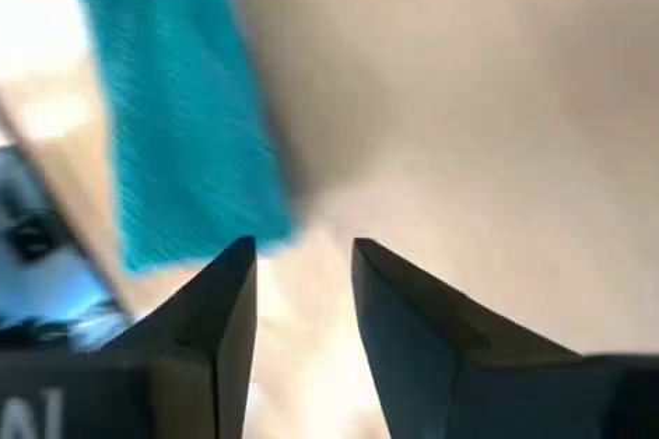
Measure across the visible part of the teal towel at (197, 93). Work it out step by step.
Physical span: about 5.3 cm
Endpoints: (110, 113), (255, 80)
Span in the image = sqrt((255 - 110)^2 + (113 - 80)^2) = 149 px
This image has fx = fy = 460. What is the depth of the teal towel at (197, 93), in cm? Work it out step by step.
Depth = focal length * physical span / span in the image = 460 * 5.3 / 149 = 16.4 cm
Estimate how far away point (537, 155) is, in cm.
10.8
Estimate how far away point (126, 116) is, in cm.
16.1
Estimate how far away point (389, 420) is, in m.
0.084
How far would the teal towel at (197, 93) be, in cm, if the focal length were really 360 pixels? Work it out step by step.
Depth = focal length * physical span / span in the image = 360 * 5.3 / 149 = 12.8 cm
